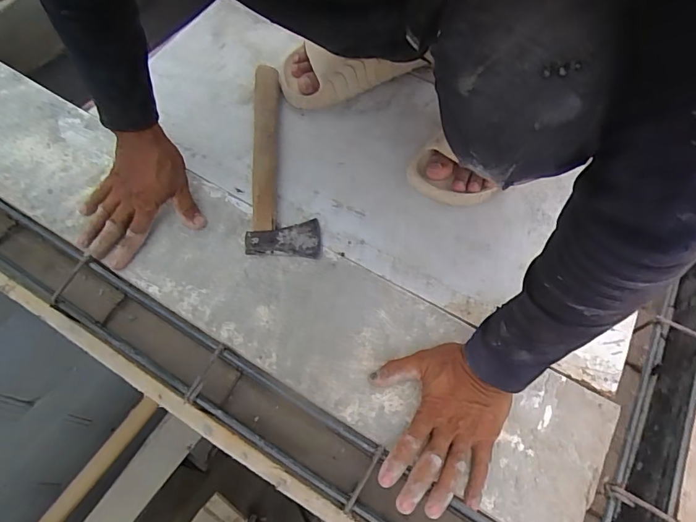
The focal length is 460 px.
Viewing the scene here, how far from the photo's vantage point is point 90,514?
165.0 centimetres

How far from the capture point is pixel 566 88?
24.5cm

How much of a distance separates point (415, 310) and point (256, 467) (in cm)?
25.2

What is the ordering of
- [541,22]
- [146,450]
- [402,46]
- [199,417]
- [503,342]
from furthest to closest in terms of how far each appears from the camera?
1. [146,450]
2. [402,46]
3. [199,417]
4. [503,342]
5. [541,22]

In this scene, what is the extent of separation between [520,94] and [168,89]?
61.5 centimetres

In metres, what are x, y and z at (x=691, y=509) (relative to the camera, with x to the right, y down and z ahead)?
(0.344, 0.248, 0.458)

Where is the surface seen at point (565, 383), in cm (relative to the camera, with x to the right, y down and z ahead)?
(24.8, 13.9, 52.3)

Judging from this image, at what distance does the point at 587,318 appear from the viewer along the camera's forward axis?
357 millimetres

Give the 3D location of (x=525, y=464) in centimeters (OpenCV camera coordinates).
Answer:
(18.7, 21.5, 48.4)

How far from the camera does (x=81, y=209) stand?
23.28 inches

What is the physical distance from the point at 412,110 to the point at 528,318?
0.418 m

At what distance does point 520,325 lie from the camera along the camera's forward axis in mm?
412

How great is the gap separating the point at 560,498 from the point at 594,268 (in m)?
0.281

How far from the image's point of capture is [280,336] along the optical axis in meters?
0.544

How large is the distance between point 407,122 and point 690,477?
1.819 ft

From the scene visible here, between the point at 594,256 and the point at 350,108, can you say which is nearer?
the point at 594,256

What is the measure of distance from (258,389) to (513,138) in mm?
465

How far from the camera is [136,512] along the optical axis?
1.675 m

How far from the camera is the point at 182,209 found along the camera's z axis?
58.3 cm

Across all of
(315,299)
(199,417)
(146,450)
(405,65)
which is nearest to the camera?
(199,417)

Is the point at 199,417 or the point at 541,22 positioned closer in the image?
the point at 541,22

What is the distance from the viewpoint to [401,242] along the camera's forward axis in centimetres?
61.1

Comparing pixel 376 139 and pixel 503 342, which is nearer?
pixel 503 342
